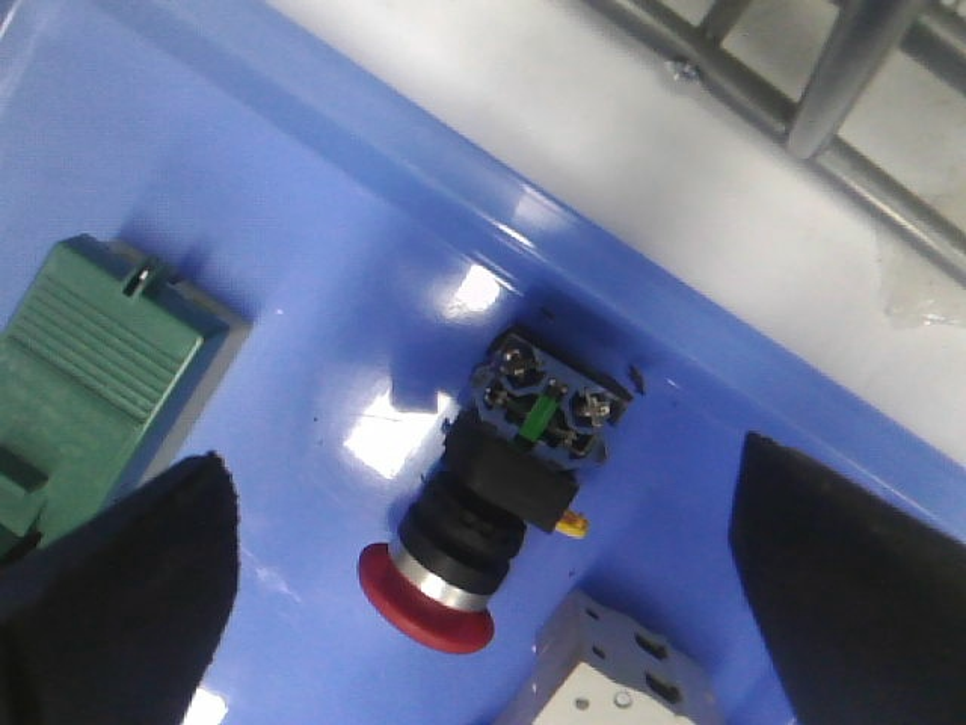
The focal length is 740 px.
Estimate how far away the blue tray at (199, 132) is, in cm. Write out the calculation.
True span ≈ 16.8 cm
Opposite edges: (206, 686), (536, 188)
Apparent span = √((536 - 206)² + (686 - 188)²) = 597 px
Distance from the camera = focal length · true span / apparent span = 740 · 16.8 / 597 = 20.8 cm
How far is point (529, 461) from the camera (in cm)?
16.9
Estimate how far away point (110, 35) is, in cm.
19.2
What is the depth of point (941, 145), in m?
0.19
